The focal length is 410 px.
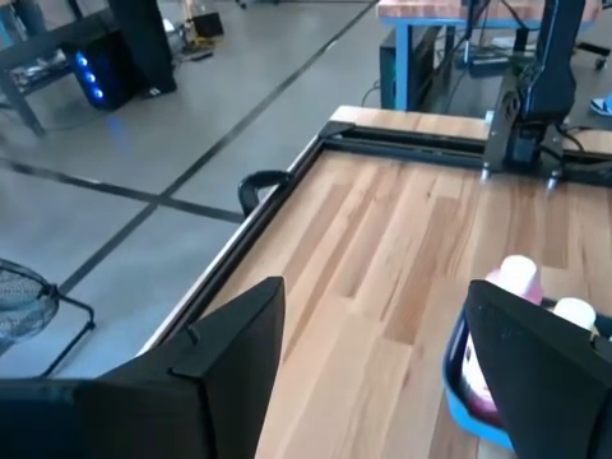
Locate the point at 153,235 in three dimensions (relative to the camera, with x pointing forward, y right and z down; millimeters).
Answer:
(2073, -734, 28)

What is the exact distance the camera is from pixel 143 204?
229.1cm

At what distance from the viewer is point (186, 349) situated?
6.9cm

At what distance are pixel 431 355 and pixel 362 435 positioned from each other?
120 mm

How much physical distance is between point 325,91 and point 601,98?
1.789m

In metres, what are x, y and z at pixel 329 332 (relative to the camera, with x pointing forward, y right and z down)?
(0.508, 0.030, 0.127)

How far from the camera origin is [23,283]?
4.520 feet

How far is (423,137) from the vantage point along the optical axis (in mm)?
779

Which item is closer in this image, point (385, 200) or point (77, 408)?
point (77, 408)

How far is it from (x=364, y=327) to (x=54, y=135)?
327.6cm

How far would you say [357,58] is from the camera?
3.457 m

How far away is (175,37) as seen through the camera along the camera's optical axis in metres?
4.018

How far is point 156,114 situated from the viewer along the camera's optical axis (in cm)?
314.6

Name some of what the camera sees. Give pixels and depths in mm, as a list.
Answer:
- tray (453, 374): 386 mm
- pink bottles (517, 277): 327 mm

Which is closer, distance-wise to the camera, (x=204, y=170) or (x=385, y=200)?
(x=385, y=200)

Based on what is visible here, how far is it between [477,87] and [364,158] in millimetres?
2030

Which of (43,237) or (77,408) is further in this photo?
(43,237)

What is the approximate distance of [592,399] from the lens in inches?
2.27
